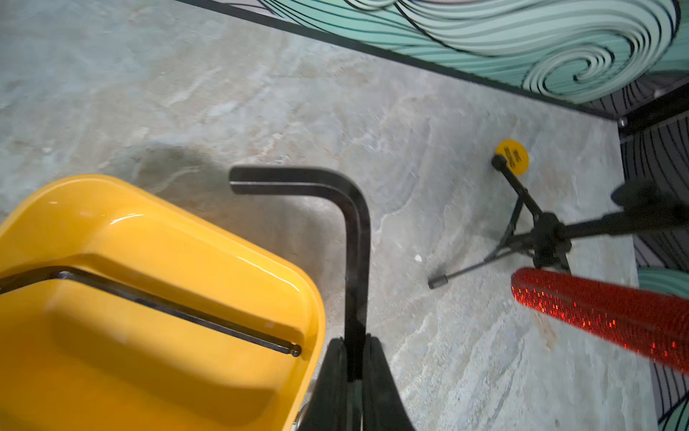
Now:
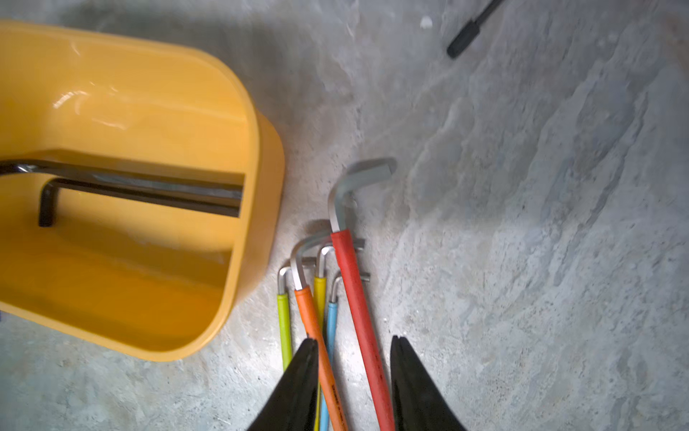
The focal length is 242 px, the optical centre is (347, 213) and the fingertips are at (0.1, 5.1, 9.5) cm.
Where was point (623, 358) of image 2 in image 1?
out of view
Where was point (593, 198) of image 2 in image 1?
[496, 400]
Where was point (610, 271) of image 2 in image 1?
out of view
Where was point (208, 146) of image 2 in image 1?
[250, 294]
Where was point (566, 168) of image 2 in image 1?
[484, 376]
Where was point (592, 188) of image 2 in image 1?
[496, 393]
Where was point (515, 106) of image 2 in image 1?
[460, 328]
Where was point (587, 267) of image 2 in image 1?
out of view
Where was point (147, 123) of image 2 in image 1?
[197, 257]
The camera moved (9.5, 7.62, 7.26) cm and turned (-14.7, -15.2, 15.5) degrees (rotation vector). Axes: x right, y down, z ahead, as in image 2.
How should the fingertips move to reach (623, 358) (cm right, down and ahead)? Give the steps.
In image 1: out of view, so can't triangulate
Depth by eye ≈ 16.7 cm
Right of the camera ≈ 19.1 cm
Down from the camera ≈ 9.5 cm
From the fingertips = (right, down, depth) − fingertips = (19.1, 9.5, 16.7) − (0.1, 5.1, 9.5) = (19.0, 4.4, 7.2) cm
If I closed now, would that point be between the fingertips? no
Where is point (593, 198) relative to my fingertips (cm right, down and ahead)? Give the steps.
In image 1: (496, 400)
Lens distortion: small, but non-square pixels can throw off triangulation
Depth by eye ≈ 16.6 cm
Right of the camera = (x − centre x) × depth / focal length = (593 − 347) × 16.6 / 242 = 16.9 cm
Down from the camera = (y − centre y) × depth / focal length = (198 − 213) × 16.6 / 242 = -1.0 cm
From the fingertips = (right, down, depth) − fingertips = (16.9, -1.0, 16.6) − (0.1, 5.1, 9.5) = (16.8, -6.1, 7.1) cm
If I closed now, would that point be between the fingertips? no
